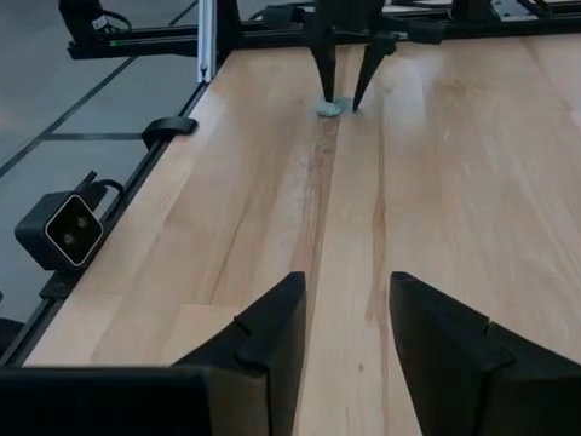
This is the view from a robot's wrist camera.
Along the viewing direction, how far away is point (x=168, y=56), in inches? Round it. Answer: Around 27 inches.
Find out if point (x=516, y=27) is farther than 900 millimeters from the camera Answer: No.
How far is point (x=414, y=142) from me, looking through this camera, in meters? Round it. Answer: Around 0.38 meters.
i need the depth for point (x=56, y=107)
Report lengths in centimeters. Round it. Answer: Around 264 centimeters.
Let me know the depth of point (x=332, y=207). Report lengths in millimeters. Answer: Around 326 millimeters.
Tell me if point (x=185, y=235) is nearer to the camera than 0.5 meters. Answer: Yes.
